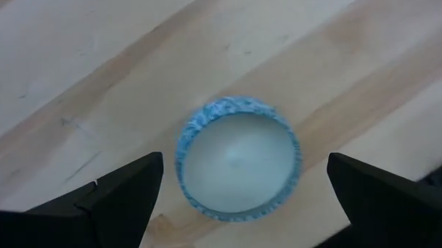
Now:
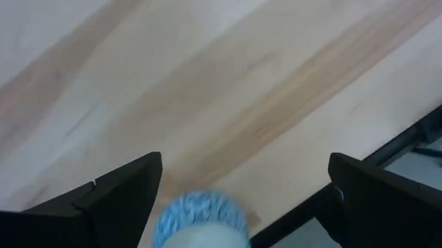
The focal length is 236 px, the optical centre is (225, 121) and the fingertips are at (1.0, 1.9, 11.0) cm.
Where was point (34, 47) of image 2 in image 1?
[41, 96]
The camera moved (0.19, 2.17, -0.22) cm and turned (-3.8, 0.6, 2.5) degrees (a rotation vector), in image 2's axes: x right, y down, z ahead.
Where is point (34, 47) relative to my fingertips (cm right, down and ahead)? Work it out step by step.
In image 1: (41, 96)
Lens distortion: small
Corrected for the turn = (41, 96) rotated by (3.8, -0.6, -2.5) degrees = (34, 88)
Disparity in y = 88 - 47 = 41 px
Pixels from centre = 88 - 121 = -33 px
Depth = (focal length * move down - pixels from centre * move ahead) / disparity = (236 * 2.17 - (-33) * (-0.22)) / 41 = (512.12 - 7.26) / 41 = 504.86 / 41 = 12.3 cm
Right of the camera ≈ -10.1 cm
Down from the camera ≈ -3.9 cm
Offset = (right, down, depth) - fingertips = (-10.1, -3.9, 12.3) - (1.0, 1.9, 11.0) = (-11.1, -5.8, 1.3) cm
Between the fingers? no
